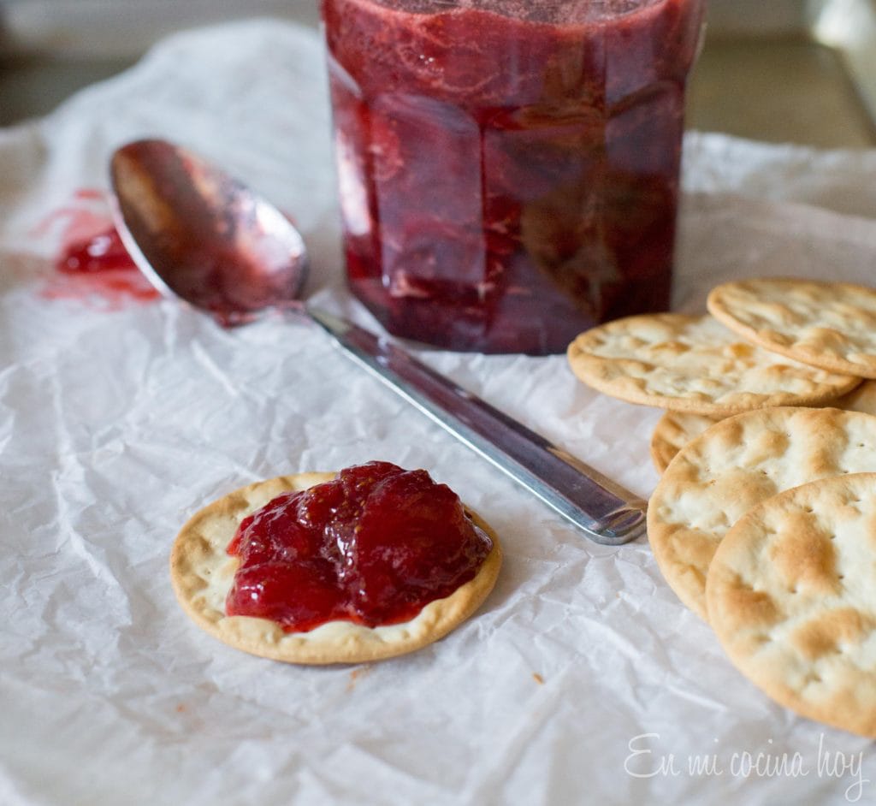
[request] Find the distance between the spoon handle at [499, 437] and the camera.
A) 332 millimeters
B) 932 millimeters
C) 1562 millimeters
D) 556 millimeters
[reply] A
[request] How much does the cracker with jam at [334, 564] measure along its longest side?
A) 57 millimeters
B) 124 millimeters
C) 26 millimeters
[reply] A
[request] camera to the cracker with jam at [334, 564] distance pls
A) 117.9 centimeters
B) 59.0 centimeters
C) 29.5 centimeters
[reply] C
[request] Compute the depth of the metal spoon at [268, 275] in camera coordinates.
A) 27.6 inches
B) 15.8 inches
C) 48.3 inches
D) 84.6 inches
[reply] B
